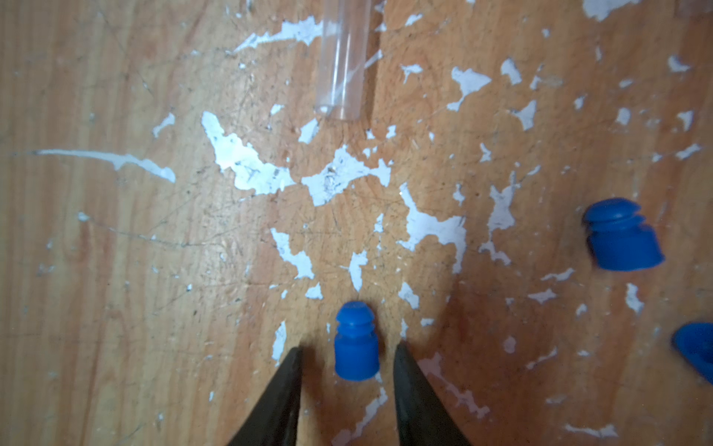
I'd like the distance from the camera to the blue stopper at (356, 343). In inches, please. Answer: 3.3
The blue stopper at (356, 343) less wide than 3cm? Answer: yes
